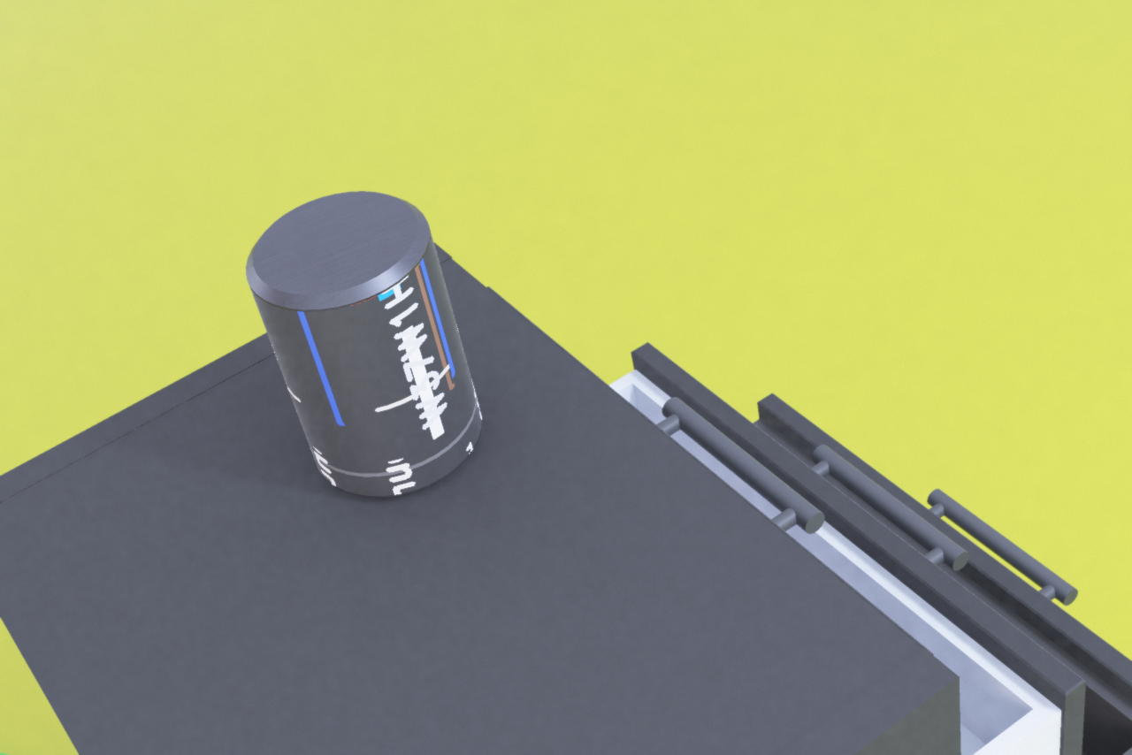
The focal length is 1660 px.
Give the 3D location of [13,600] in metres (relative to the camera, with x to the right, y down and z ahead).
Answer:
(-0.229, 0.092, 0.689)

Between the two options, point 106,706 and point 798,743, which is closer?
point 798,743

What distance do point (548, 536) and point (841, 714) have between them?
0.145 meters

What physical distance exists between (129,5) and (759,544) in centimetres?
170.7

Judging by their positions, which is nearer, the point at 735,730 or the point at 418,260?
the point at 735,730

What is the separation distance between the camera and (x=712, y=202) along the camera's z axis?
1.604 metres

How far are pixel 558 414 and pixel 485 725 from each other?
163mm

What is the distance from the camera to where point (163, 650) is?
0.654 metres

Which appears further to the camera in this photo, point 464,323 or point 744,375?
point 744,375

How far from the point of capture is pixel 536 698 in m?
0.605

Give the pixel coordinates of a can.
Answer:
(367, 342)

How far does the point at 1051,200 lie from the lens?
151.7cm

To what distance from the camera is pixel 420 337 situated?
65.1cm

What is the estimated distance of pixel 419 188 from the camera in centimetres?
170.6

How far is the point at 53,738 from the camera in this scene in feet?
4.070

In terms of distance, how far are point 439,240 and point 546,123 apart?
0.211m

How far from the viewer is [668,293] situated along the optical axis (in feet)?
4.954

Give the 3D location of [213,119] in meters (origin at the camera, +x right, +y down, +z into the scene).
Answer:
(-0.398, -0.291, 1.881)
